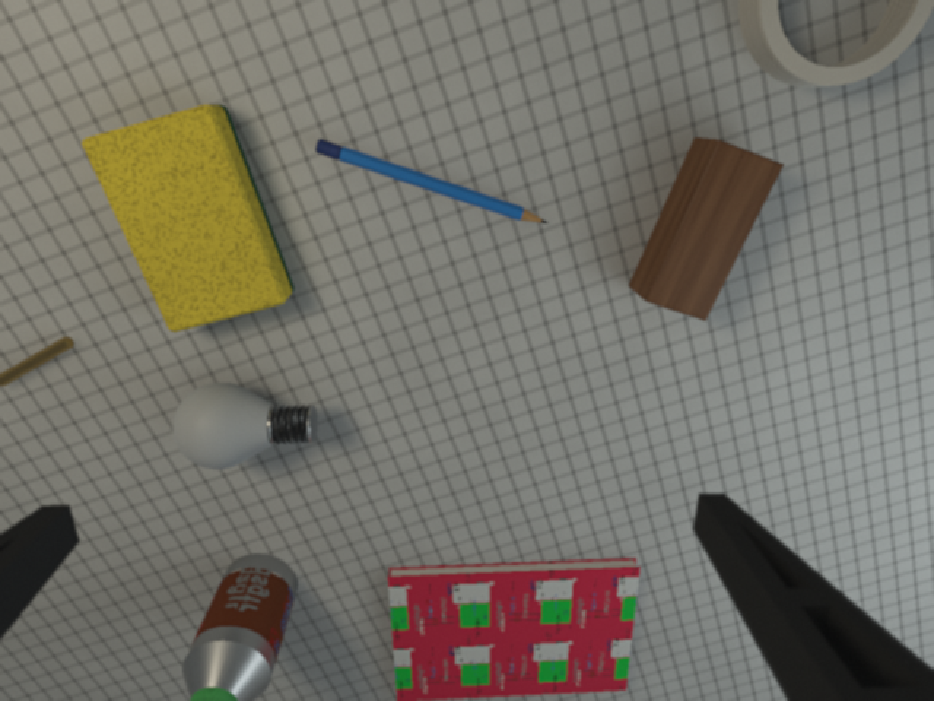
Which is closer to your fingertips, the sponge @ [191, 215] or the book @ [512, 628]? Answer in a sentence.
The jaws are nearer to one of the sponge @ [191, 215] and the book @ [512, 628], namely the sponge.
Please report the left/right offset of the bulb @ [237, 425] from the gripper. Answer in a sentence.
The arm's lateral step to align the jaws with the bulb @ [237, 425] is 4.6 inches to the left.
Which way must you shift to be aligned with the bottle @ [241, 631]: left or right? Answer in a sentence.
The side of the gripper that the bottle @ [241, 631] is on is the left.
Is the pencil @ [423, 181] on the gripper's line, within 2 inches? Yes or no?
Yes.
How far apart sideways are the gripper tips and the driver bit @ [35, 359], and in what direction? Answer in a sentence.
Seen from the wrist camera, the driver bit @ [35, 359] is offset from the fingertips by 9.9 inches to the left.
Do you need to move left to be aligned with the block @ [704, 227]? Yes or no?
No.
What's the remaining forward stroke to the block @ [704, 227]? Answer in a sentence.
Looking down the gripper's axis, the fingertips are behind the block @ [704, 227] by 10.1 inches.
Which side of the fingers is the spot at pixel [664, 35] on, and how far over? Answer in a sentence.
The left-right offset of the spot at pixel [664, 35] with respect to the end effector is 5.2 inches to the right.
